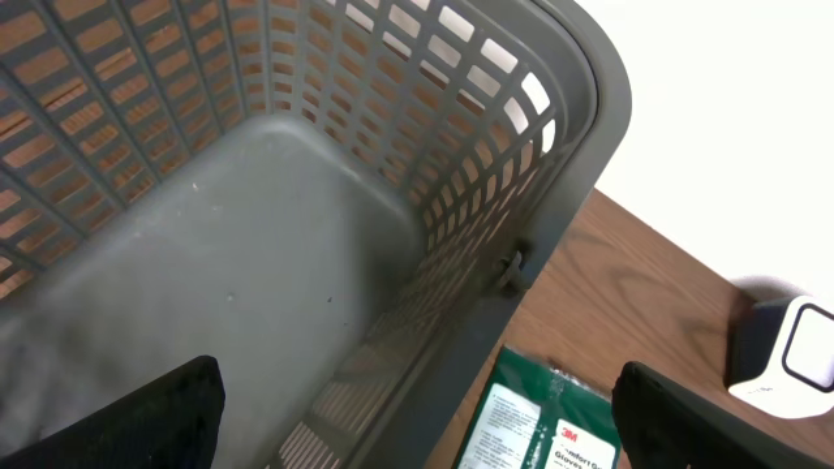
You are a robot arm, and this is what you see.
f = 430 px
If I wanted my jaws lined up with the grey plastic lattice basket at (398, 128), how far would I slide sideways? Round it. Left: 2 centimeters.
From the tips of the fingers, how far forward along the approach axis is the grey plastic lattice basket at (398, 128)? Round it. 32 centimeters.
